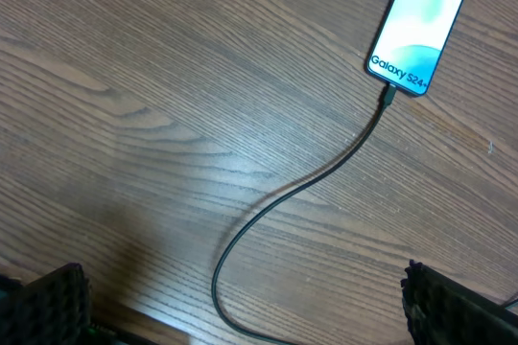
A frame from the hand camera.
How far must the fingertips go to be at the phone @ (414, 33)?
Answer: Something like 14 in.
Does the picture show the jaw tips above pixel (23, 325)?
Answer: Yes.
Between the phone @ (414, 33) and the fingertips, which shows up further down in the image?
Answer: In the image, the fingertips appear further down.
